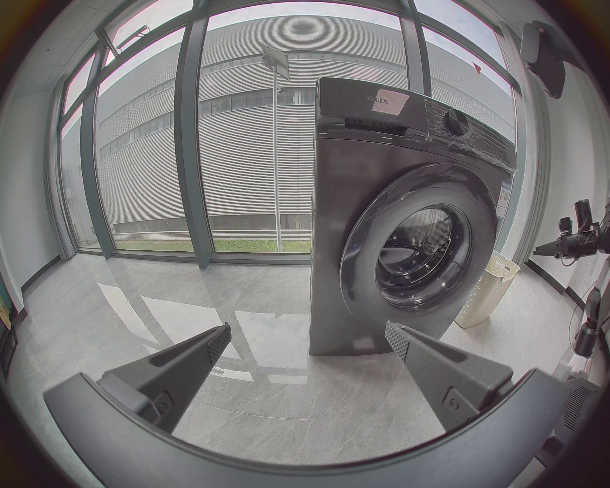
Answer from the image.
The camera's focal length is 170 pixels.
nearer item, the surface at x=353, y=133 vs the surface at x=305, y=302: the surface at x=353, y=133
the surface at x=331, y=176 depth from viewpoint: 0.292 m
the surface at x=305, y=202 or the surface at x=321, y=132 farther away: the surface at x=305, y=202
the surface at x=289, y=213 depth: 1.115 m
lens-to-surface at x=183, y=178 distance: 0.841 m
